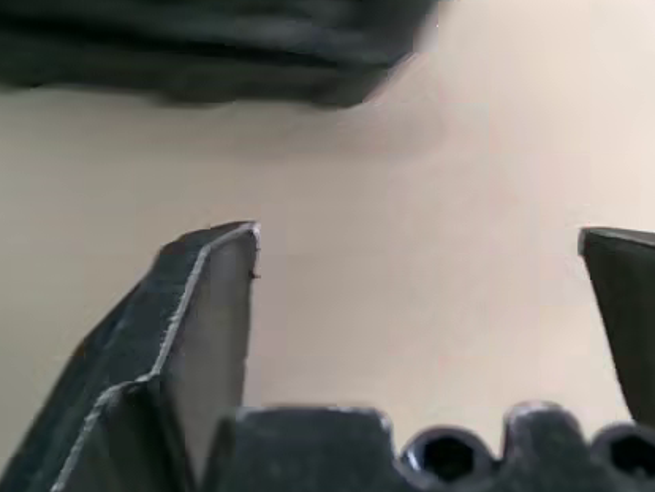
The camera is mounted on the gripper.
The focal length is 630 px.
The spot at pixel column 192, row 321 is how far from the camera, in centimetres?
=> I'd say 7.0 centimetres.
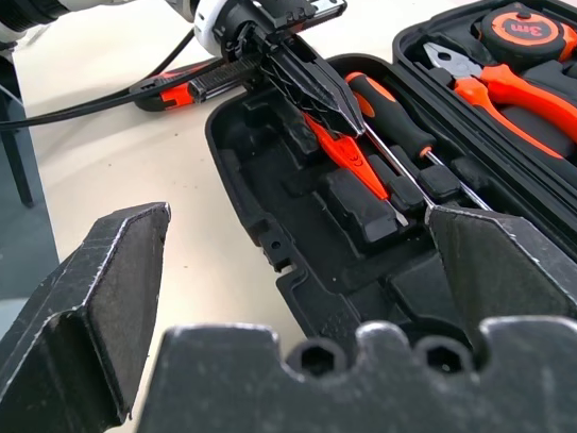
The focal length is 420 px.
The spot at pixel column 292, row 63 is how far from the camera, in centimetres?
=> I'd say 24.1 centimetres.
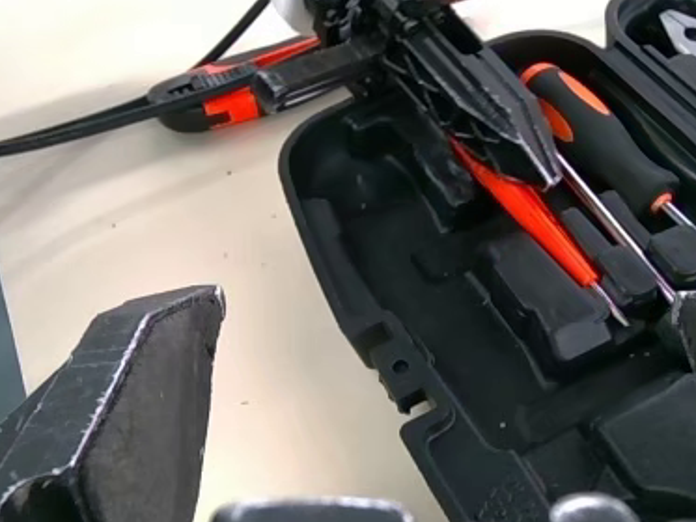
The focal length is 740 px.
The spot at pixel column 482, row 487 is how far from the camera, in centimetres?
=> I'd say 19.4 centimetres.
